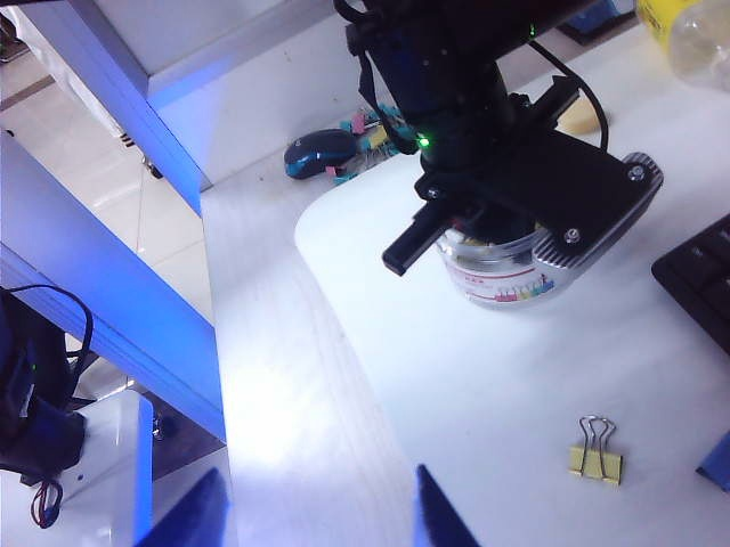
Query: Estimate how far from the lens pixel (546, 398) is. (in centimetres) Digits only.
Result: 31.9
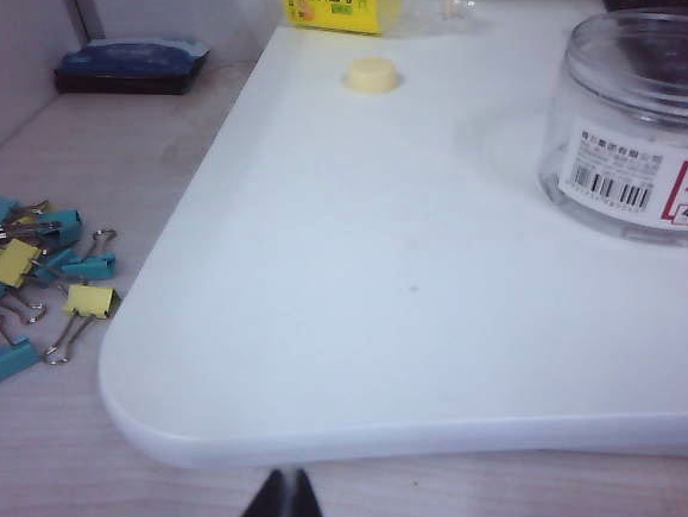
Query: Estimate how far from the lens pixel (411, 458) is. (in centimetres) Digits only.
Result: 22.3
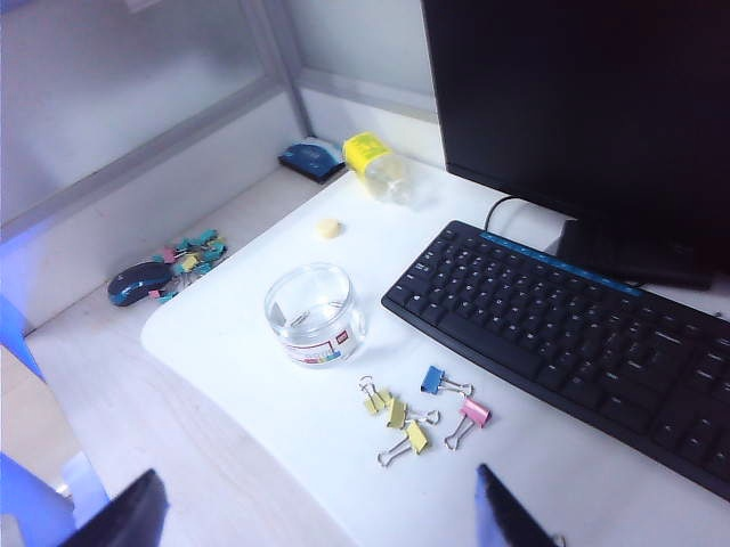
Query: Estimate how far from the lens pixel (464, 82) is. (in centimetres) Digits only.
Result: 51.8
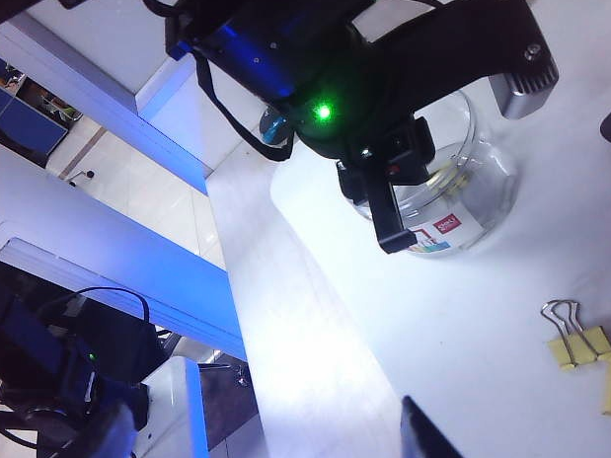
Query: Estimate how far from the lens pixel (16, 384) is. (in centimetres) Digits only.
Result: 42.1
